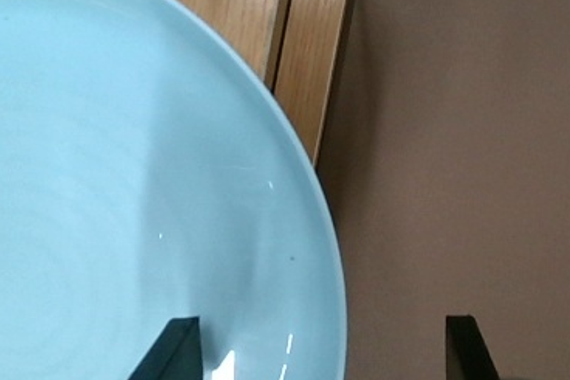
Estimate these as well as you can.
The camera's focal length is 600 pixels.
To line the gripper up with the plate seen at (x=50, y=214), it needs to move 7.2 cm left.
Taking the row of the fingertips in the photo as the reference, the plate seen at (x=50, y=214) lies above it.
